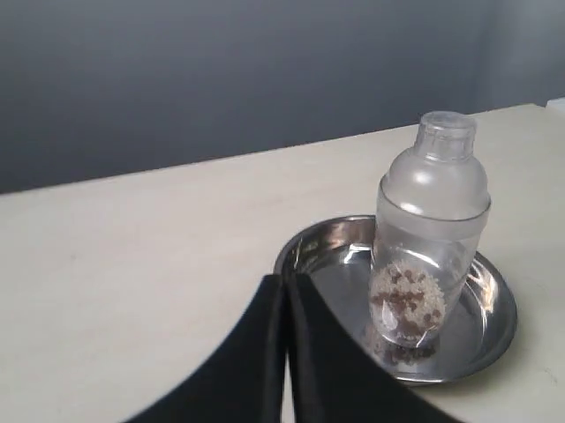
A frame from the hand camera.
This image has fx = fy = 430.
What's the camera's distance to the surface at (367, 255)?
0.510 meters
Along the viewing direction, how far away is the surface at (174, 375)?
0.379 meters
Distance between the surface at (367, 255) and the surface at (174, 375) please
0.249 meters
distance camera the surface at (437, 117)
0.332 meters
